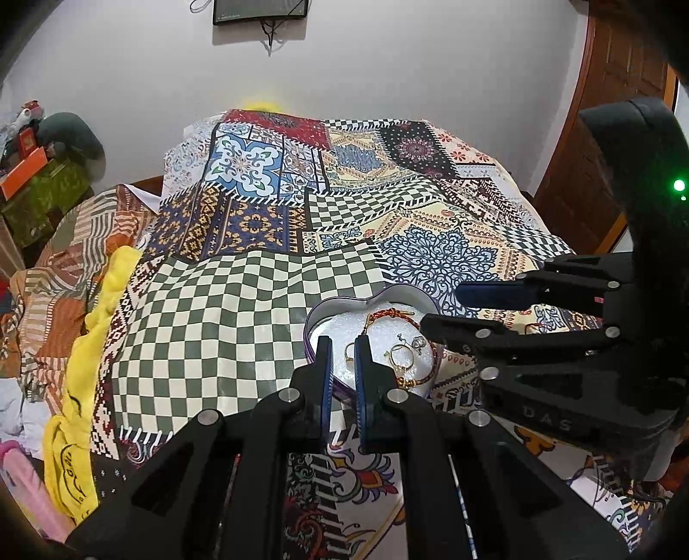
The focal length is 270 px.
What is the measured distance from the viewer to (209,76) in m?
0.82

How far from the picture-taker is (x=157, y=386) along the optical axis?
0.15m

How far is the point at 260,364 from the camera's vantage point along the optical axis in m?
0.18

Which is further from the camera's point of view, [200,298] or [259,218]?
[259,218]

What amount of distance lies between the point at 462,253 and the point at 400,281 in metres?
0.09

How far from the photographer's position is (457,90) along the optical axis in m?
1.11

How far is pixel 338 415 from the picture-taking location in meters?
0.17

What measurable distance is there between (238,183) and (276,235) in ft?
0.42

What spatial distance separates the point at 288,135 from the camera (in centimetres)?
49.2

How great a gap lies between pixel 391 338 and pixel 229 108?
1287 mm

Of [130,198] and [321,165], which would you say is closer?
[321,165]

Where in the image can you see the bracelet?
(391,313)

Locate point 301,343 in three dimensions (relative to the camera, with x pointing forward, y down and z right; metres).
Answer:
(0.200, 0.052, -0.034)

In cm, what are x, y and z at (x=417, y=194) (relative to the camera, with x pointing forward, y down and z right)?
(35.7, -11.9, 10.4)

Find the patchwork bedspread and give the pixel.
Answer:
(259,276)

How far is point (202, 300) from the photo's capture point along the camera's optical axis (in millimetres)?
203

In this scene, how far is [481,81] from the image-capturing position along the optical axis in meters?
1.07

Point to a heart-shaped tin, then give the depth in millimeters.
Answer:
(340,307), 200 millimeters

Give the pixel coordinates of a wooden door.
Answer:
(603, 86)

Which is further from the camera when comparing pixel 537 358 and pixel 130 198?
pixel 130 198

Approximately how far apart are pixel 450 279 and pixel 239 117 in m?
0.51
